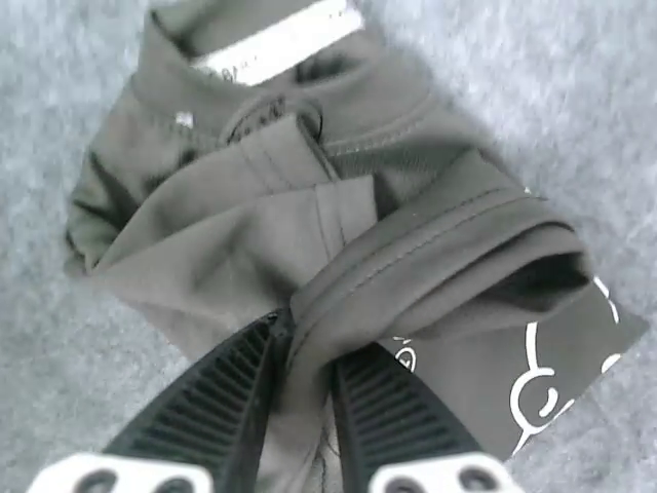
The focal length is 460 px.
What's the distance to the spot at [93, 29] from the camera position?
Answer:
around 145 millimetres
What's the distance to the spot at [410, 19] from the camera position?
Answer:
around 148 millimetres
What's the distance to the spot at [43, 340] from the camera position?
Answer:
around 177 millimetres
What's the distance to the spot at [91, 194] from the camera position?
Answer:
around 149 millimetres
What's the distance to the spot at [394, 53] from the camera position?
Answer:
around 147 millimetres
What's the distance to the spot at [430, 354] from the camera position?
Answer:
around 156 millimetres
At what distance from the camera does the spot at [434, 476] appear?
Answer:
around 73 millimetres
